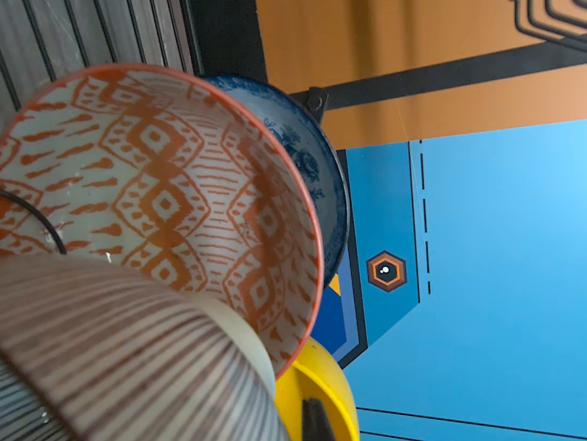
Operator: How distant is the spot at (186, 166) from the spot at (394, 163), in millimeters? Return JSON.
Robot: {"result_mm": 277}
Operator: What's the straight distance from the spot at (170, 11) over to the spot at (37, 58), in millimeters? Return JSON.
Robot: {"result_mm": 97}
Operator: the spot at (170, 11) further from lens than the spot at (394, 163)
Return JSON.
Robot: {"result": false}
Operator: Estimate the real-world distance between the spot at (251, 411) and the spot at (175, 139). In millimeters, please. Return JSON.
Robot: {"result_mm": 106}
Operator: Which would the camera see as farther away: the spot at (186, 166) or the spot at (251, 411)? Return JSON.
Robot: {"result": "spot at (186, 166)"}
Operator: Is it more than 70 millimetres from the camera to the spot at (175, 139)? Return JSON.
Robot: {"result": true}
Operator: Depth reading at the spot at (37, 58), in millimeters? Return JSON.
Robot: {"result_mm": 153}
